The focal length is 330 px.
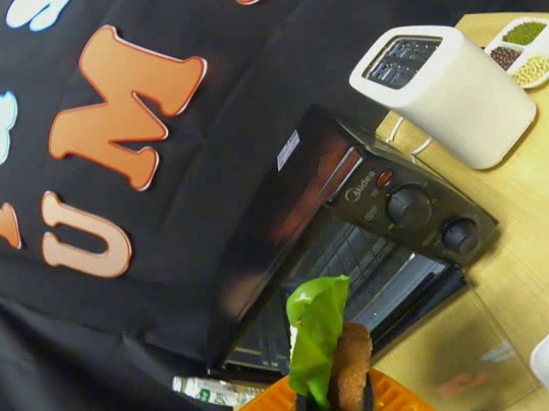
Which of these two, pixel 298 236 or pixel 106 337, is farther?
pixel 106 337

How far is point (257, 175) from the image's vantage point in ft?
2.460

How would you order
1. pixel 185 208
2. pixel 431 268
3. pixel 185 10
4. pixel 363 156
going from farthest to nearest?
1. pixel 185 208
2. pixel 185 10
3. pixel 431 268
4. pixel 363 156

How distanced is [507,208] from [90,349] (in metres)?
1.197

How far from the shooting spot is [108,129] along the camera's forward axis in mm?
678

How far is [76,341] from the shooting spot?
0.897 meters

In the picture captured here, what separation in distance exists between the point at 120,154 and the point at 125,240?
10.92 inches

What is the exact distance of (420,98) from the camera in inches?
10.32

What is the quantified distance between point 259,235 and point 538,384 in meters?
0.320

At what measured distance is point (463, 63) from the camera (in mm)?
239

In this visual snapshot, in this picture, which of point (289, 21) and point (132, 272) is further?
point (132, 272)

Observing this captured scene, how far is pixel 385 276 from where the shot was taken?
14.00 inches

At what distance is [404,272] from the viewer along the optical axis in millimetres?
337

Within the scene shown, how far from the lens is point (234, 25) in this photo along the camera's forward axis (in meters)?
0.574

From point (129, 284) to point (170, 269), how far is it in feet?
0.545

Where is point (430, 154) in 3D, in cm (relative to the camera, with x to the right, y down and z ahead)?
(23.7, -9.7, 47.4)

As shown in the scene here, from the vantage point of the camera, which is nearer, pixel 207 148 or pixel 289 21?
pixel 289 21

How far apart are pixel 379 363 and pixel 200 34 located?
0.723m

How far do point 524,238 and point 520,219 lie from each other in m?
0.026

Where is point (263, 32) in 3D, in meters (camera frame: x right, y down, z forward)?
(-0.038, -0.397, 0.582)

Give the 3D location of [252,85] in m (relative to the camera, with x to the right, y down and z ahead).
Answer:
(-0.053, -0.279, 0.642)

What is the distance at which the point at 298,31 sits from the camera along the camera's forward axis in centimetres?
58.1

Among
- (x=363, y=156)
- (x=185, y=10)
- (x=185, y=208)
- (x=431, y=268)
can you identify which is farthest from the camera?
(x=185, y=208)
